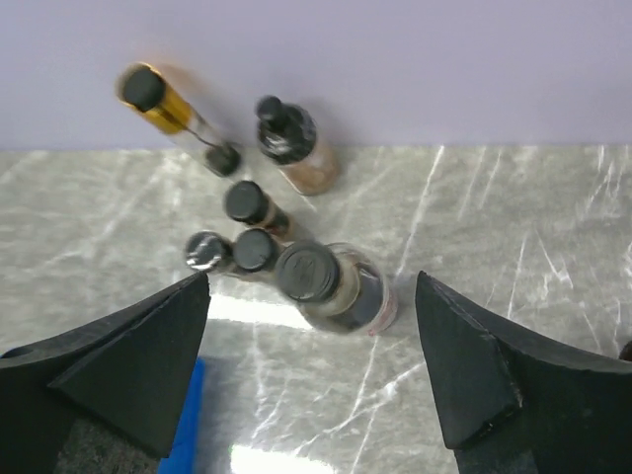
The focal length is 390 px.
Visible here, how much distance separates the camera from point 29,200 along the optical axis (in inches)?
22.58

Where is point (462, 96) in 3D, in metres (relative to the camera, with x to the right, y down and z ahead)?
(0.127, -0.127, 0.353)

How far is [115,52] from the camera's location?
34.8 cm

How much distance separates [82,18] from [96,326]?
1.059 feet

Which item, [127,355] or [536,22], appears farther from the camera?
[536,22]

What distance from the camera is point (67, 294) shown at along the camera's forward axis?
51.8cm

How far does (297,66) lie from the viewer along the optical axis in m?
0.339

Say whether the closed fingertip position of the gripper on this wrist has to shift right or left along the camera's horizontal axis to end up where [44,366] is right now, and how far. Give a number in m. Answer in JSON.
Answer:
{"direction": "left", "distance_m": 0.041}

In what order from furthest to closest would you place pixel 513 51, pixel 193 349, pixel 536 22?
pixel 513 51 > pixel 536 22 > pixel 193 349

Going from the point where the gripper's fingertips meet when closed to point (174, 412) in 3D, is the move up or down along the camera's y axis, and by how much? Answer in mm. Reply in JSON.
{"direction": "down", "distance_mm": 35}

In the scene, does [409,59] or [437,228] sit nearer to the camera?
[409,59]

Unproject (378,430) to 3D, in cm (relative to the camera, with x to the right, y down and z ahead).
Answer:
(5.6, 19.7, 39.1)

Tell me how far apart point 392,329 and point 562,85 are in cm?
27.3

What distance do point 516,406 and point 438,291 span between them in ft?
0.172

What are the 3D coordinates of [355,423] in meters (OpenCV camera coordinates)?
(0.034, 0.193, 0.397)

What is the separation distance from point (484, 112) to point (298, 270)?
0.285 m

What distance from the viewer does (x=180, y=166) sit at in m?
0.523

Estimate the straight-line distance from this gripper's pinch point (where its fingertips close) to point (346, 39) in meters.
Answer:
0.229

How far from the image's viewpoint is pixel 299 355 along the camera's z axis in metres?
0.427

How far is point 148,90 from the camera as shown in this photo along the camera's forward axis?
34.1cm

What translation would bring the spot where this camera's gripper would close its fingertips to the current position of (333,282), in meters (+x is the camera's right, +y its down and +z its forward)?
(0.010, 0.004, 0.035)

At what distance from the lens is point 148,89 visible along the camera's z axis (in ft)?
1.118

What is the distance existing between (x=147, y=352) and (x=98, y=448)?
0.081 feet

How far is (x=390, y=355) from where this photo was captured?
1.328ft

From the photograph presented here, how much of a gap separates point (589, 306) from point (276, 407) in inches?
13.14

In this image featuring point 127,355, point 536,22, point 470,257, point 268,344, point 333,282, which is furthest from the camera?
point 268,344

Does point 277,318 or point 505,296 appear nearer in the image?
point 505,296
